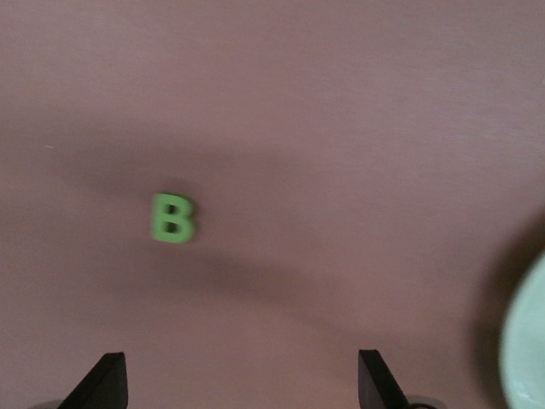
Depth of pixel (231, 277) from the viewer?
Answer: about 26 centimetres
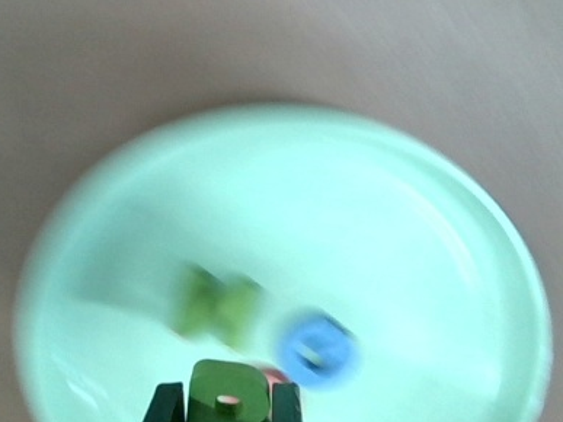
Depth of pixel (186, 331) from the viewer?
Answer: about 23 centimetres
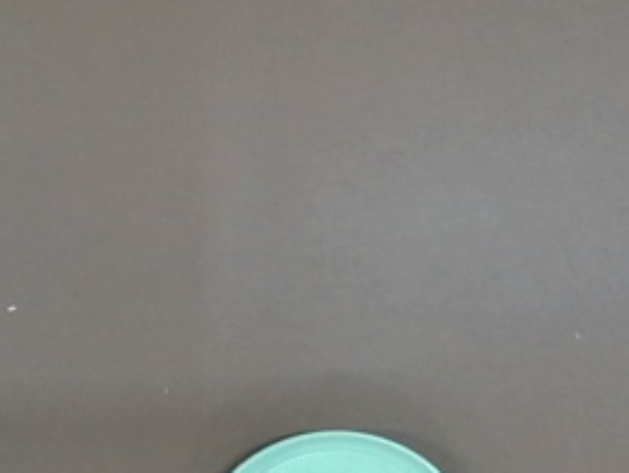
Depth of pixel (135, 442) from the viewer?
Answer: about 63 centimetres
